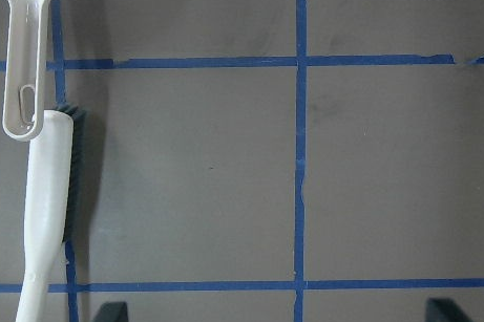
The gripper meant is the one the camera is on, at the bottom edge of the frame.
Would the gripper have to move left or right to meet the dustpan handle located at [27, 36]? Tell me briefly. The answer is left.
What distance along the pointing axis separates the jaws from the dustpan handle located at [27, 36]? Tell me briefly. Close to 10.6 inches.
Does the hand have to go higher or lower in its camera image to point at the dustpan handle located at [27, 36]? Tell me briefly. In the picture, up.
